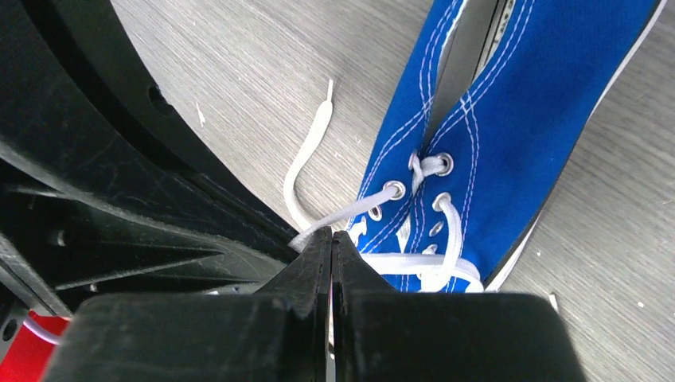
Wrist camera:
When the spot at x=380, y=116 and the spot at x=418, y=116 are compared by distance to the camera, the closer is the spot at x=418, y=116.
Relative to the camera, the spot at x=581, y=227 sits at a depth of 16.0 cm.
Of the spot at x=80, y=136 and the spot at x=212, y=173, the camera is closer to the spot at x=80, y=136.
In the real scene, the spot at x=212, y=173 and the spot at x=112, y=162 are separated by 3.3 cm, point to point.
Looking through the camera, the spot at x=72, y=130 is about 6.8 cm away.
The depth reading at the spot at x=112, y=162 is 7.7 cm.
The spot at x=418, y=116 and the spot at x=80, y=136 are 10.3 cm apart.
